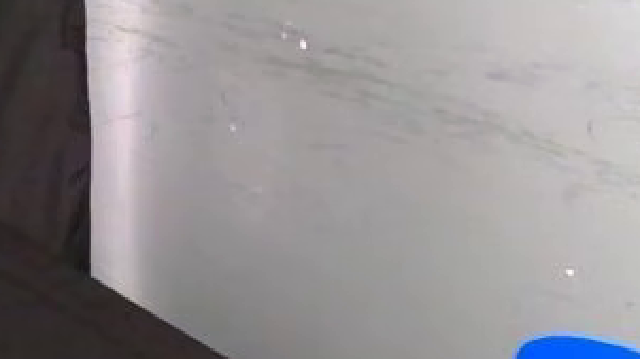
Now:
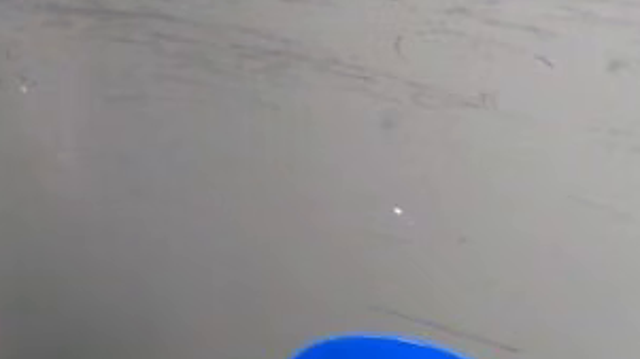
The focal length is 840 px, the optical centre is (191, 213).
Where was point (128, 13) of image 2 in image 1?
[342, 73]
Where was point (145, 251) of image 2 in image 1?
[322, 282]
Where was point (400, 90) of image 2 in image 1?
[587, 165]
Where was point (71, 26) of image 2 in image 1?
[287, 78]
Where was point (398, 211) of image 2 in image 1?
[570, 272]
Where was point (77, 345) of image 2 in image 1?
out of view
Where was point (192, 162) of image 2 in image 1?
[380, 207]
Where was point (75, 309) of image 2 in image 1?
[245, 326]
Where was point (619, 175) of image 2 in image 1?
out of view
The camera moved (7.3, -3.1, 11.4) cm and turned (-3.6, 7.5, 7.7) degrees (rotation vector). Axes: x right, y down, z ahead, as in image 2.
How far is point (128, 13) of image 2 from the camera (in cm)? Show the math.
In image 1: (342, 73)
Lens distortion: small
With the camera's turn undone = (342, 73) rotated by (3.6, -7.5, -7.7) degrees = (208, 9)
Parallax in x = 208 − 128 = 80 px
Pixels from centre = 208 − 191 = 17 px
Depth = (focal length × move right − pixels from centre × move ahead) ÷ parallax = (840 × 7.3 − 17 × 11.4) ÷ 80 = (6132 − 193.8) ÷ 80 = 5938.2 ÷ 80 = 74.2 cm
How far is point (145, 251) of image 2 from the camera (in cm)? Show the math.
In image 1: (322, 282)
Lens distortion: small
With the camera's turn undone = (322, 282) rotated by (3.6, -7.5, -7.7) degrees = (215, 218)
Parallax in x = 215 − 145 = 70 px
Pixels from centre = 215 − 191 = 24 px
Depth = (focal length × move right − pixels from centre × move ahead) ÷ parallax = (840 × 7.3 − 24 × 11.4) ÷ 70 = (6132 − 273.6) ÷ 70 = 5858.4 ÷ 70 = 83.7 cm
